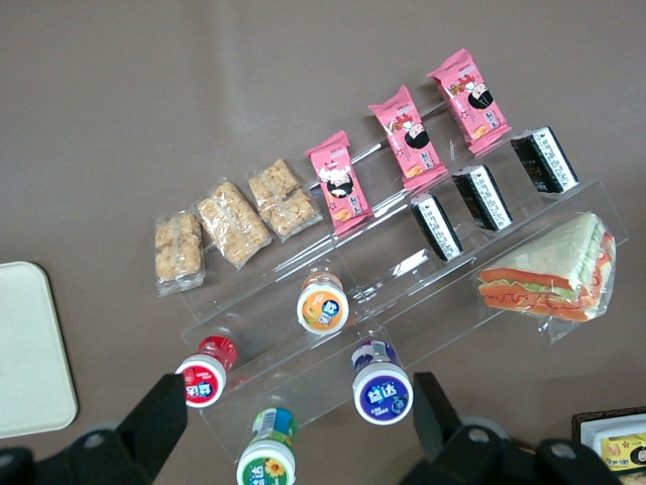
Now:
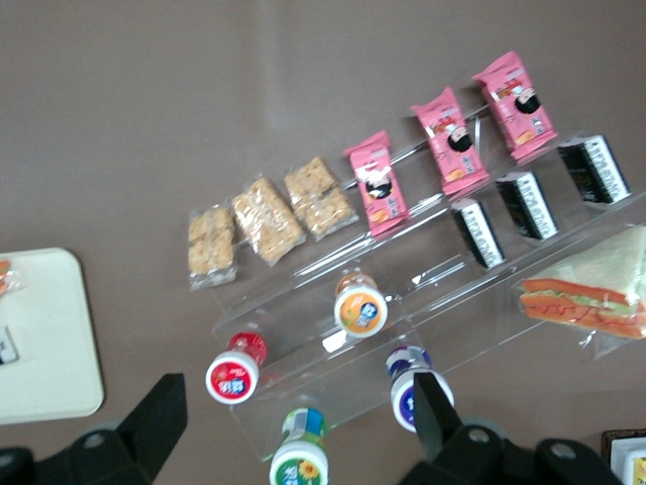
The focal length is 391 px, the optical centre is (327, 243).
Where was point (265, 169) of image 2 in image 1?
[230, 173]
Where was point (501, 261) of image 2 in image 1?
[459, 253]
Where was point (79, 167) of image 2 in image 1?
[41, 178]
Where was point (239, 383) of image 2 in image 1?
[206, 386]
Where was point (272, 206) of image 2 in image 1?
[236, 209]
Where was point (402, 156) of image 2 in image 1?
[363, 154]
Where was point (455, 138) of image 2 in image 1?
[413, 135]
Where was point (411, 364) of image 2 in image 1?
[373, 358]
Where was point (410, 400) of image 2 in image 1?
[371, 393]
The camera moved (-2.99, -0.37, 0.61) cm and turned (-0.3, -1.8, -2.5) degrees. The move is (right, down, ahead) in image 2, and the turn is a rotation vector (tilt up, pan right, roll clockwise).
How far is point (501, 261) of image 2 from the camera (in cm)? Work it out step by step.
Same point in image 1: (459, 253)
Lens distortion: small
With the camera's turn undone = (459, 253) rotated by (0.3, 1.8, 2.5) degrees = (472, 257)
Disparity in x = 472 - 501 = -29 px
Pixels from centre = 472 - 327 = 145 px
Depth = (focal length × move right - pixels from centre × move ahead) / disparity = (391 × (-2.99) - 145 × 0.61) / (-29) = (-1169.09 - 88.45) / (-29) = -1257.54 / (-29) = 43.4 cm
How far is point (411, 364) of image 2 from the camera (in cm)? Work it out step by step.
Same point in image 1: (373, 358)
Lens distortion: small
With the camera's turn undone = (373, 358) rotated by (0.3, 1.8, 2.5) degrees = (380, 358)
Disparity in x = 380 - 411 = -31 px
Pixels from centre = 380 - 327 = 53 px
Depth = (focal length × move right - pixels from centre × move ahead) / disparity = (391 × (-2.99) - 53 × 0.61) / (-31) = (-1169.09 - 32.33) / (-31) = -1201.42 / (-31) = 38.8 cm
